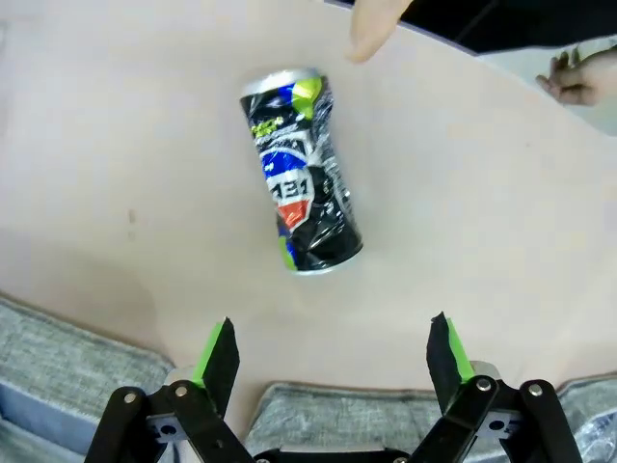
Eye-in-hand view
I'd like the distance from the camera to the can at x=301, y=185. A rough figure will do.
189 mm
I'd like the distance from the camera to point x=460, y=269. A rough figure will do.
263 mm
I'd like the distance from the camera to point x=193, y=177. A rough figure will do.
222 mm
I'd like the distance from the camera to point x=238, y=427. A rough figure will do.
290 mm
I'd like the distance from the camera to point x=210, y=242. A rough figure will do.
237 mm
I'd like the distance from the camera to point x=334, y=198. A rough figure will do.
194 mm
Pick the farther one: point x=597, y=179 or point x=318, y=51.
Point x=597, y=179
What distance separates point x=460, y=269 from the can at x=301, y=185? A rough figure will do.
155 mm
